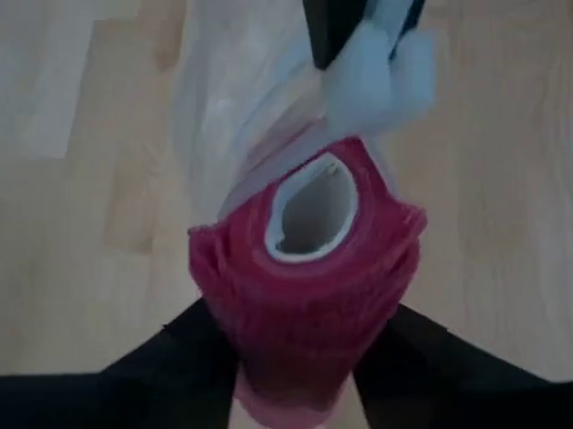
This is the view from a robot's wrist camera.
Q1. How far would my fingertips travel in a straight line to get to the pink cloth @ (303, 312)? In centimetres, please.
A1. 4.1 centimetres

